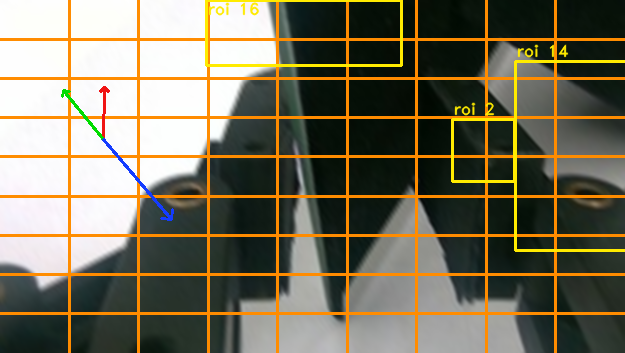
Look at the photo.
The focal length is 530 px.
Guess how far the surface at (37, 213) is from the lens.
202 millimetres
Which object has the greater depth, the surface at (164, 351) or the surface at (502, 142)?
the surface at (502, 142)
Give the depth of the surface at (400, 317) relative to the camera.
156 millimetres
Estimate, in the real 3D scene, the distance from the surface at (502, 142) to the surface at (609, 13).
62 millimetres
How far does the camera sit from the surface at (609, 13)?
116 millimetres
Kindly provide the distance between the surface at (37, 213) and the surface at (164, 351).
172 millimetres
